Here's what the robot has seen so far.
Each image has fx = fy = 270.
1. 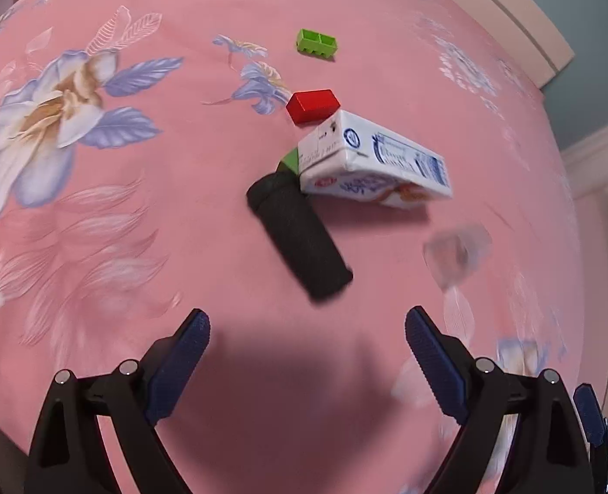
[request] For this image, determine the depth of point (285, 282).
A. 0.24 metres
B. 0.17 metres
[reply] B
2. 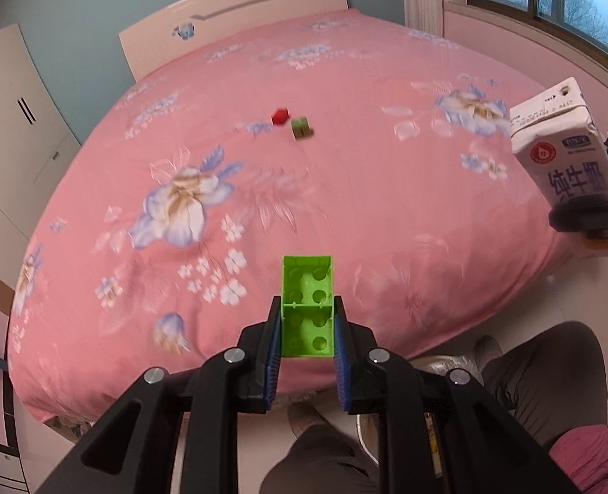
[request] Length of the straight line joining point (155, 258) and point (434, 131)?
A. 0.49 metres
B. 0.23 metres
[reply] A
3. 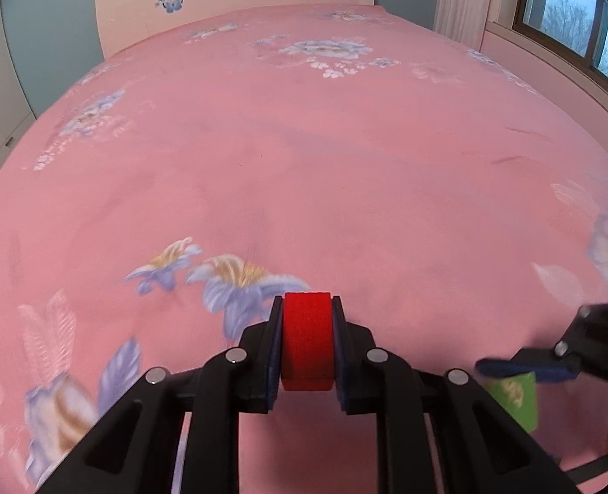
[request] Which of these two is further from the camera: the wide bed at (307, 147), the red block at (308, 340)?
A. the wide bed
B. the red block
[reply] A
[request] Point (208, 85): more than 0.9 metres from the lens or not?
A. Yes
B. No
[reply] B
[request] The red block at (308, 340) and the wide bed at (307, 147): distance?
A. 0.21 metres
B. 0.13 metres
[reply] A
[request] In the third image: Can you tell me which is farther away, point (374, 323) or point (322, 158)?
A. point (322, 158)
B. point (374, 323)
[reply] A
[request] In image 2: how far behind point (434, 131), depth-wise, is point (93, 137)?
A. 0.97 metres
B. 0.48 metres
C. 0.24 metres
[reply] B
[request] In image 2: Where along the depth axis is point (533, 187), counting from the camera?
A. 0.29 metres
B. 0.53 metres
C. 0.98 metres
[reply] A
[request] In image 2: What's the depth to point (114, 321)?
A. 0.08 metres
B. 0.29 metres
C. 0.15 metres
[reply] B
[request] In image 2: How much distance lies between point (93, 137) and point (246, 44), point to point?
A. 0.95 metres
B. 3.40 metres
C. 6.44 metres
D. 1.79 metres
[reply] A
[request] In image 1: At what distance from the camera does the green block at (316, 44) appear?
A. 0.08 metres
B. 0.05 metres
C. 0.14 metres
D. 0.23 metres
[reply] D
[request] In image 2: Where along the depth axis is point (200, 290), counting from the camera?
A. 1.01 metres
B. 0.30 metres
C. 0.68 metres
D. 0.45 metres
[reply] B
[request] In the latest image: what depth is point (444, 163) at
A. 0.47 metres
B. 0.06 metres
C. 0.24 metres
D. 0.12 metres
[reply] C
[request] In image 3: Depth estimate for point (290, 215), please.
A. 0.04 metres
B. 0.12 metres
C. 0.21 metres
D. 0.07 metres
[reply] C
